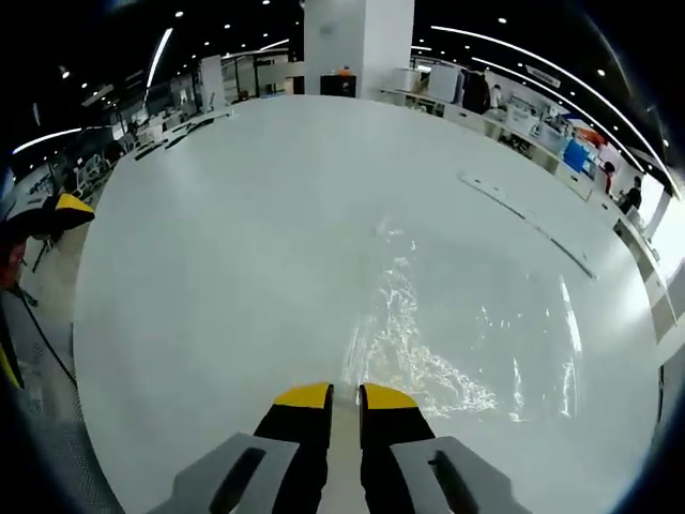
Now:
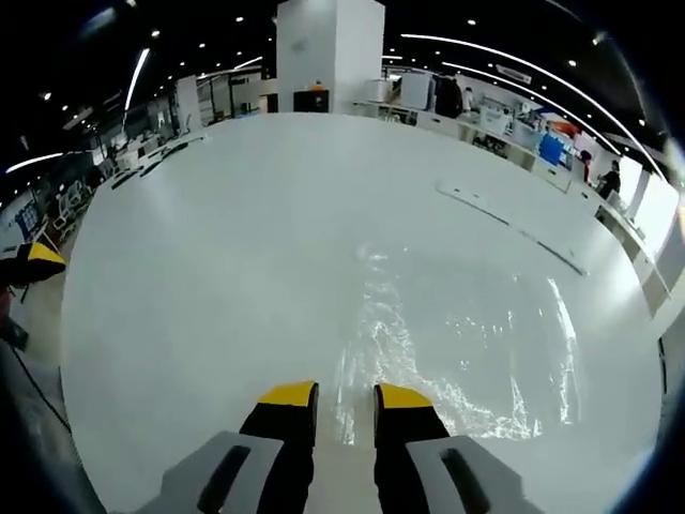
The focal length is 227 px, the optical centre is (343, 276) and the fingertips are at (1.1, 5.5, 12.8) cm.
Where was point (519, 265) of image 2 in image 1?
[532, 258]
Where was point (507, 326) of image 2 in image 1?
[515, 320]
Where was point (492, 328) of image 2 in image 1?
[500, 321]
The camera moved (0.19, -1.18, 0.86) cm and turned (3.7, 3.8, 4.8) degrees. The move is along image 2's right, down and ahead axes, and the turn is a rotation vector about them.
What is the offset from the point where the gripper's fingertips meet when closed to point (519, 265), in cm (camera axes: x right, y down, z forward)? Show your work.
In image 1: (532, 258)
Lens distortion: too large to triangulate
Estimated depth ~ 21.5 cm
Right of the camera ~ 21.5 cm
Down from the camera ~ -1.4 cm
From the fingertips = (right, down, depth) - fingertips = (21.5, -1.4, 21.5) - (1.1, 5.5, 12.8) = (20.4, -6.9, 8.7) cm
Between the fingers? no
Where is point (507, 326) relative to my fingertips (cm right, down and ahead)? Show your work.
In image 1: (515, 320)
Lens distortion: too large to triangulate
Estimated depth ~ 15.9 cm
Right of the camera ~ 14.6 cm
Down from the camera ~ 4.4 cm
From the fingertips = (right, down, depth) - fingertips = (14.6, 4.4, 15.9) - (1.1, 5.5, 12.8) = (13.5, -1.1, 3.1) cm
Between the fingers? no
